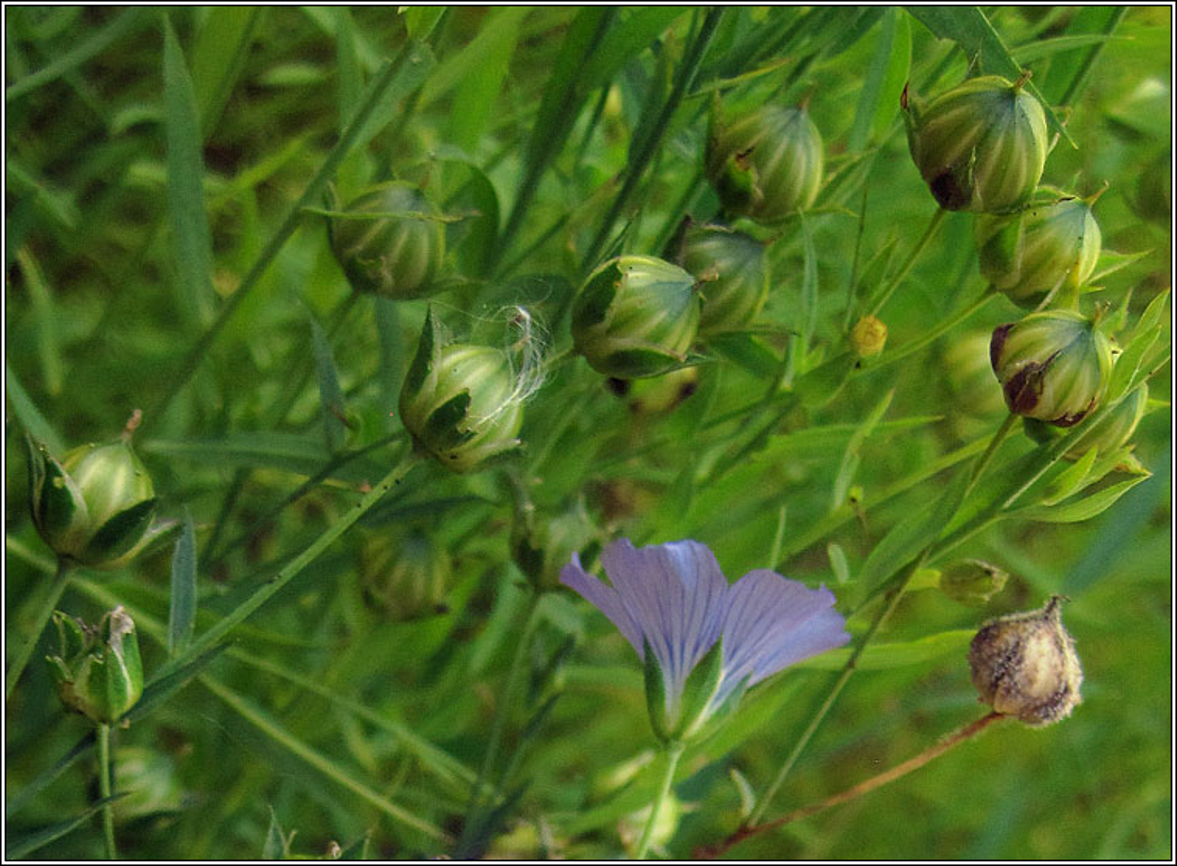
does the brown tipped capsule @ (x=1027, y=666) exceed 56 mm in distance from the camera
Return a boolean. True
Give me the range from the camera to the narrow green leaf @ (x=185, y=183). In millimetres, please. Around 137 mm.
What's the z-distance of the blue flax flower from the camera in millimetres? Around 122 mm.
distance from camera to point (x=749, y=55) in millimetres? Around 133 mm.
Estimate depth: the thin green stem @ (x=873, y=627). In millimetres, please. Around 125 mm.
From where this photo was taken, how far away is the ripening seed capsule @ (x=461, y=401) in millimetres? Around 113 mm.
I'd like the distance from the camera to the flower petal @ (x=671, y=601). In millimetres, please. Around 121 mm.
